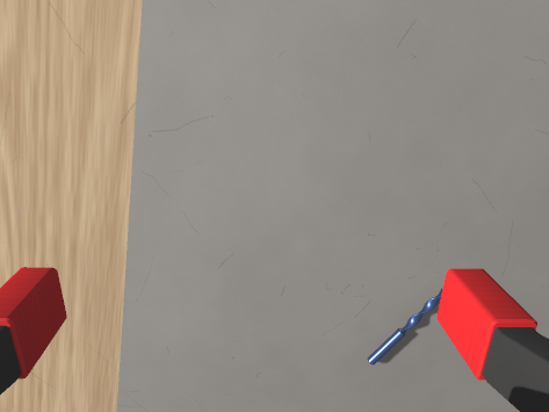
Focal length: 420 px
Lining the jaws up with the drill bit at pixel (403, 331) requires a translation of 0.09 m right and 0.09 m down.
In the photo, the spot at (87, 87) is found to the left of the gripper.
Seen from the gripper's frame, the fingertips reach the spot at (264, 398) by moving 0.01 m right, 0.15 m down and 0.11 m forward.
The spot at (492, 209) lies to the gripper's right.
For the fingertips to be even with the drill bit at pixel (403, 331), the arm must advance 0.11 m.
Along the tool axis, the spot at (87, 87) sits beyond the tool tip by 0.11 m.
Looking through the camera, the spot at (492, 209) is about 0.22 m away.
